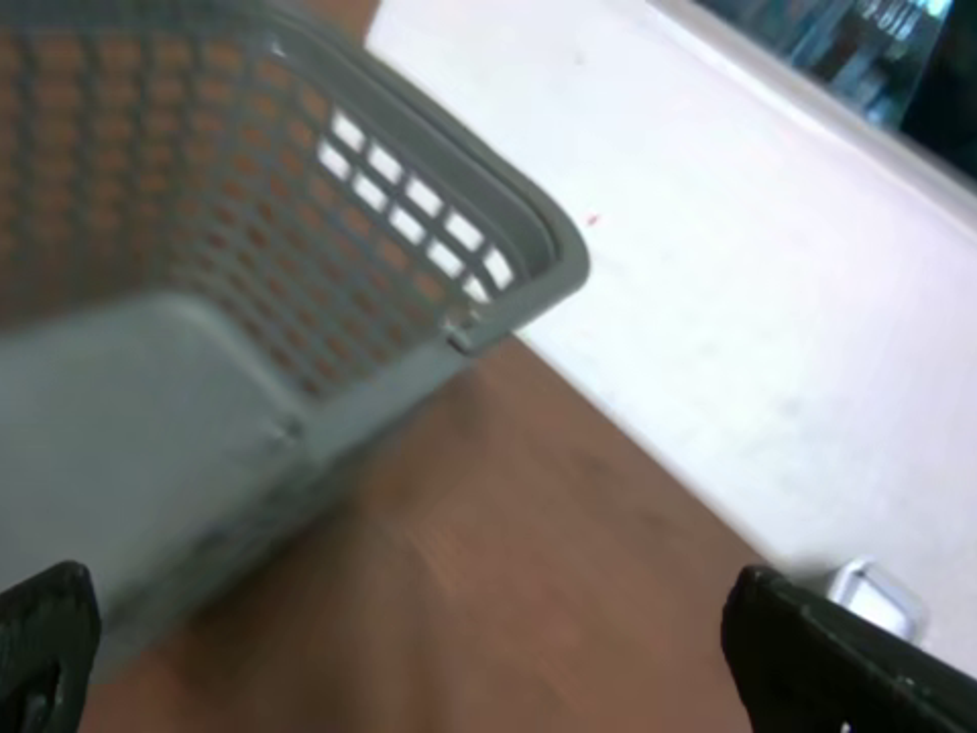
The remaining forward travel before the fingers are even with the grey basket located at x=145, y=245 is 39 centimeters.
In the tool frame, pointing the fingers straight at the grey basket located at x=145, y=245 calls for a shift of 19 centimeters left and 6 centimeters down.
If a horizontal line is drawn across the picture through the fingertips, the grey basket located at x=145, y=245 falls above it.
